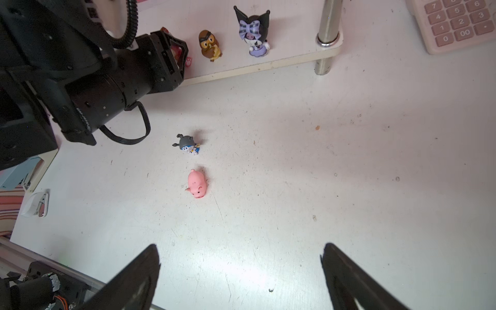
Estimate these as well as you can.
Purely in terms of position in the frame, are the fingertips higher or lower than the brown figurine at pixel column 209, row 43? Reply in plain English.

In the frame, the fingertips appear lower than the brown figurine at pixel column 209, row 43.

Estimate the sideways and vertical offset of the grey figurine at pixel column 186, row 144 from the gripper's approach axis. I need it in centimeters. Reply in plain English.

To center the grey figurine at pixel column 186, row 144 on the tool axis, the gripper moves 10.2 cm to the left and 4.3 cm down.

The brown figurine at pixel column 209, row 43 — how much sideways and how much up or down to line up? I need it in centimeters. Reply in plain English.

Shift 5.2 cm to the left and 11.3 cm up.

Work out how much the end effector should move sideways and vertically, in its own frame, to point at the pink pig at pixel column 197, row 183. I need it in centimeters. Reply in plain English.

Aligning the claw with the pink pig at pixel column 197, row 183 in the gripper's frame takes 8.0 cm to the left and 9.9 cm down.

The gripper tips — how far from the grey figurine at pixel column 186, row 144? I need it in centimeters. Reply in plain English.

About 26.4 cm straight-line.

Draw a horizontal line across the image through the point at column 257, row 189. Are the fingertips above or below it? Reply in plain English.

In the image, the fingertips are below the point at column 257, row 189.

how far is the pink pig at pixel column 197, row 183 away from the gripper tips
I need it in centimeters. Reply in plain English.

23.8 cm in a straight line.

